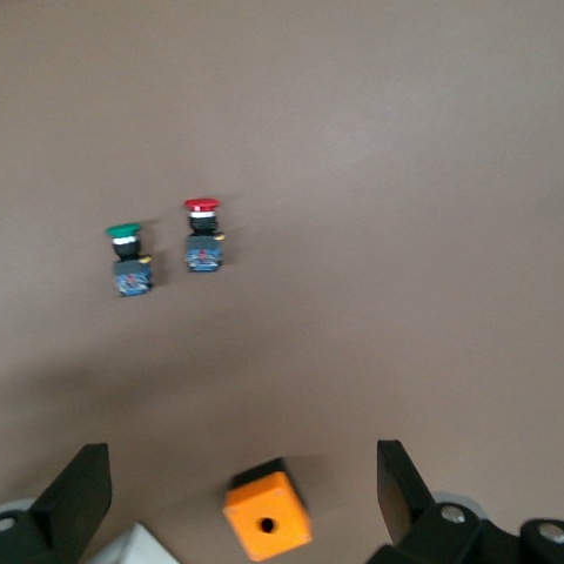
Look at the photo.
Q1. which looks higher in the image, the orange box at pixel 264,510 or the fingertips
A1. The fingertips are higher in the image.

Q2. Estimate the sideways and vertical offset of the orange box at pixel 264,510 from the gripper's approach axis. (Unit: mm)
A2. Move 3 millimeters right and 239 millimeters down.

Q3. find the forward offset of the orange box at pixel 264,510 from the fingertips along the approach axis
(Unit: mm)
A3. 328 millimeters ahead.

